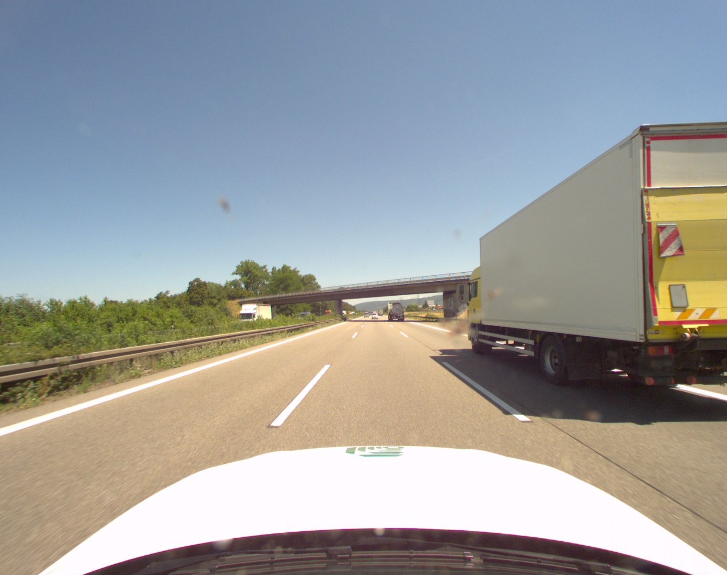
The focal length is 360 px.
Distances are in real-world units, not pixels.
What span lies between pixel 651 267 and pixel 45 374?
34.1ft

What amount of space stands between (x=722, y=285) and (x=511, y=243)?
559 centimetres

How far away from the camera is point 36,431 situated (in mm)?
4847

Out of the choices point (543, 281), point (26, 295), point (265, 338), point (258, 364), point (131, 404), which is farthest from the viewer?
point (26, 295)

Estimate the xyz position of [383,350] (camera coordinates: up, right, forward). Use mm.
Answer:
(-2554, 830, 14410)

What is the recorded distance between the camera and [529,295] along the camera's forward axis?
8239 millimetres

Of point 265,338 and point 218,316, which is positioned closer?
point 265,338

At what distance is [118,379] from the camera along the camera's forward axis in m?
8.65

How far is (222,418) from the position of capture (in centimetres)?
526

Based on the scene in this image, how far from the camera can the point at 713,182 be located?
3.92 m

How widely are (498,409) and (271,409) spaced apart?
11.7 feet

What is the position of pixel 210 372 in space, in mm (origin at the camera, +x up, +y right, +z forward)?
(-2273, -4089, 9553)

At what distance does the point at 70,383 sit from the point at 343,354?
8.06 meters

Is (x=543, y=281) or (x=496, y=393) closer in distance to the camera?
(x=496, y=393)

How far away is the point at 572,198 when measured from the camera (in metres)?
6.53

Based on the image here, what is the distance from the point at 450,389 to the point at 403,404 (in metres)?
1.46

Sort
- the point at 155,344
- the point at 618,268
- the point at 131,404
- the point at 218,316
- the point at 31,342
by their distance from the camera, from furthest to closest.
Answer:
the point at 218,316
the point at 155,344
the point at 31,342
the point at 131,404
the point at 618,268

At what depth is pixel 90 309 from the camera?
39485 mm

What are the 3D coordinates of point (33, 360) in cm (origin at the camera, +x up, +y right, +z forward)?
(-138, -623, 682)

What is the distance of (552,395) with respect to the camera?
20.7 ft

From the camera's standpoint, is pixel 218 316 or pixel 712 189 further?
pixel 218 316

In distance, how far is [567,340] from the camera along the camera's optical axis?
6802 millimetres

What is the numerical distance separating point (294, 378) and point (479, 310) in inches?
288
